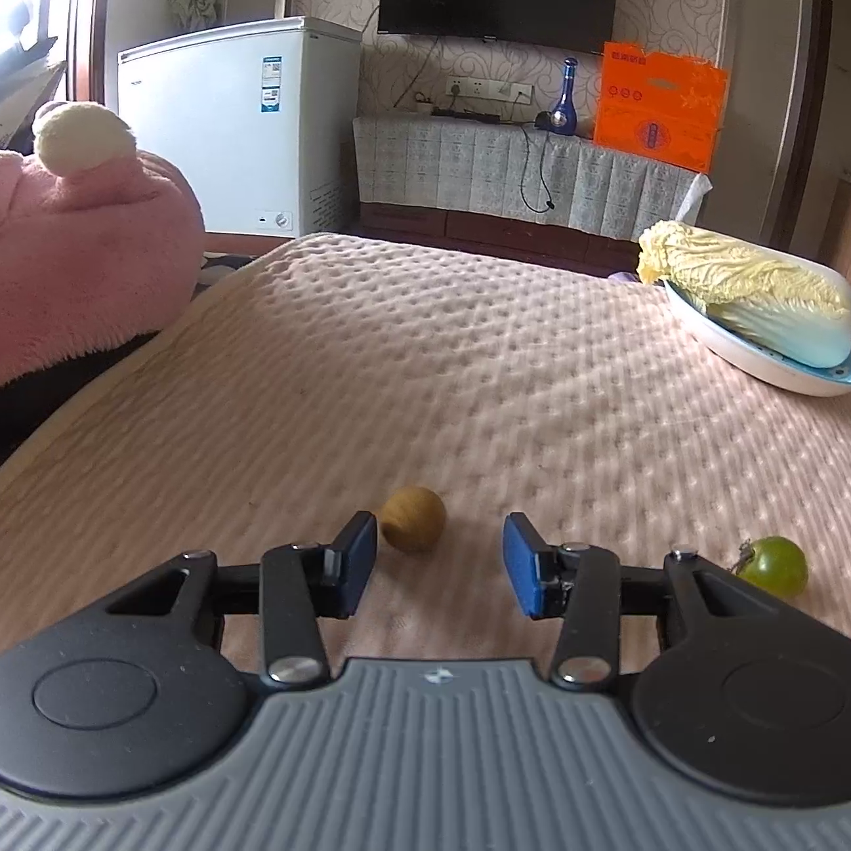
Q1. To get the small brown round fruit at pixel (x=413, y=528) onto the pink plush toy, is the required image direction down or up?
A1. Up

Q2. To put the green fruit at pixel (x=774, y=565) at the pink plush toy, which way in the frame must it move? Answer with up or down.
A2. Up

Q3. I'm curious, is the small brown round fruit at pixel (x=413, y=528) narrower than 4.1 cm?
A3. Yes

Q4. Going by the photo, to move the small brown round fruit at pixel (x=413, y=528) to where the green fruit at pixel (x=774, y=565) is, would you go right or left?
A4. Right

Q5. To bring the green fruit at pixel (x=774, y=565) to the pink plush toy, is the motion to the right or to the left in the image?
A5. Left

